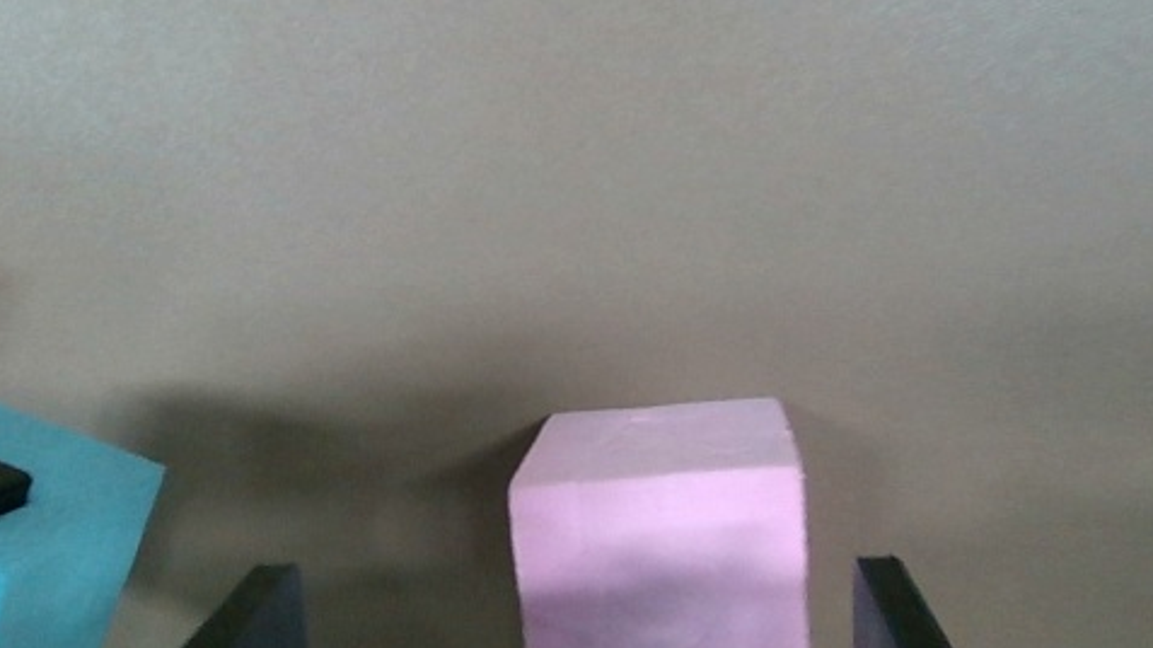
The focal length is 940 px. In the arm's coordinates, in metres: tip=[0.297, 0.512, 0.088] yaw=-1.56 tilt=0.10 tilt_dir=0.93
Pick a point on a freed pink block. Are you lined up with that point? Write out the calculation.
Freed pink block: at (656, 518)
Spot straight below the gripper: (597, 524)
Gap right in the picture ≈ 0.012 m
Gap up in the picture ≈ 0.001 m
Picture right, in the arm's axes = (cos(yaw), sin(yaw)) = (cos(-1.56), sin(-1.56)) = (0.011, -1.000)
Picture up, in the arm's axes = (-sin(yaw), cos(yaw)) = (1.000, 0.011)
Move = gap right × picture right + gap up × picture up = 0.012 × (0.011, -1.000) + 0.001 × (1.000, 0.011) = (0.001, -0.012) m
Target = tip + move = (0.297, 0.512) + (0.001, -0.012) = (0.298, 0.500) m
Length of the move = √(0.001² + (-0.012)²) = 0.012 m
Lined up (within 0.02 m)? 0.012 < 0.02, so yes
